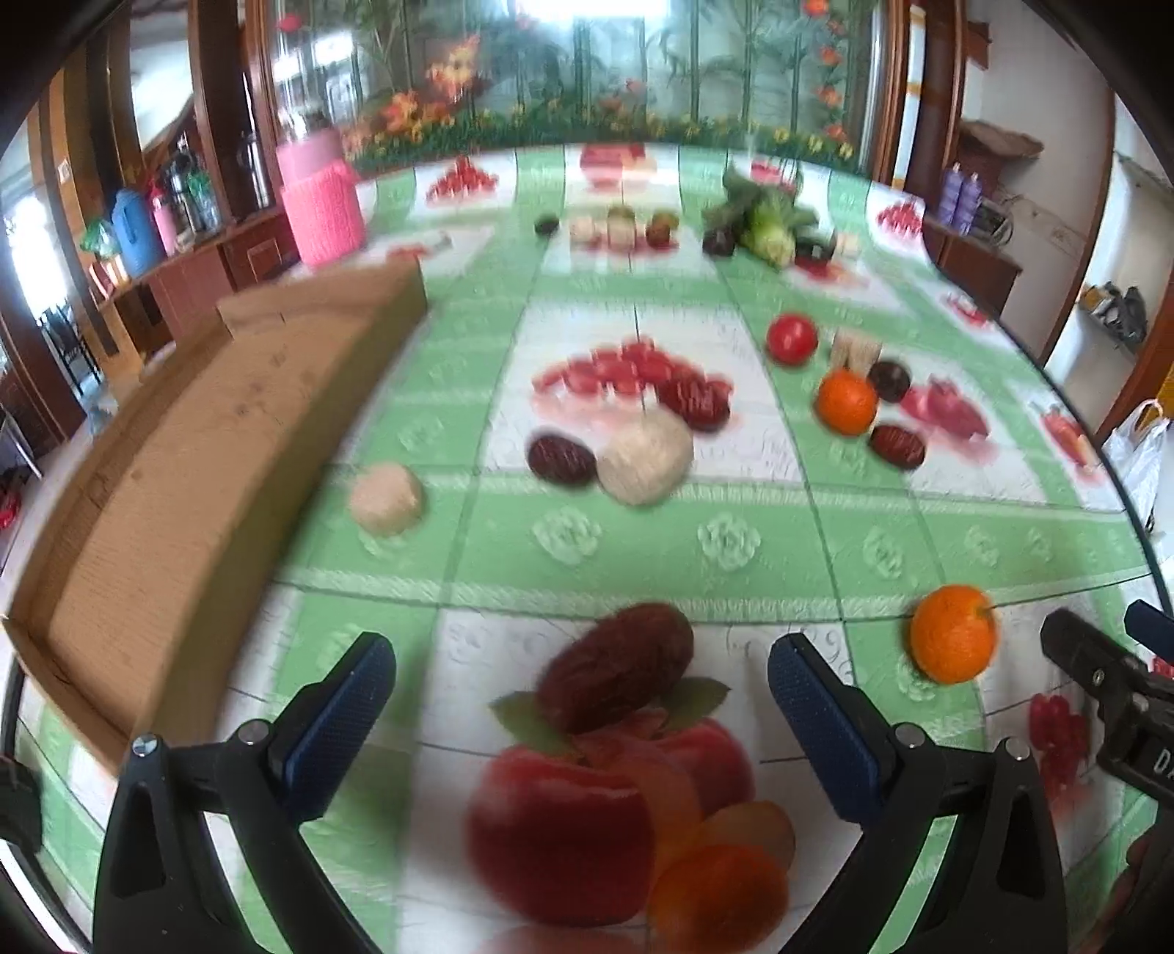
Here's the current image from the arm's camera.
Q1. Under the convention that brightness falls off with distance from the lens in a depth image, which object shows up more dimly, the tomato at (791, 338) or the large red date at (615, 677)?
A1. the tomato

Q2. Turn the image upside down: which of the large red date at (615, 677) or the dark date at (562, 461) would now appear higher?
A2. the large red date

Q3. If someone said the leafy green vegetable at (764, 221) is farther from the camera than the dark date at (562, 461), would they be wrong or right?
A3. right

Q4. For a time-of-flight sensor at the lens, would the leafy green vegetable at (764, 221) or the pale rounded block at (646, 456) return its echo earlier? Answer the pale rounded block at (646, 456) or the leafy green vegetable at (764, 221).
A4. the pale rounded block

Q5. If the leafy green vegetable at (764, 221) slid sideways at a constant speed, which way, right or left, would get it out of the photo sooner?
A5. right

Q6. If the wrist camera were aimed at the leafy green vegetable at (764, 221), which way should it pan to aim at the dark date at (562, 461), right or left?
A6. left

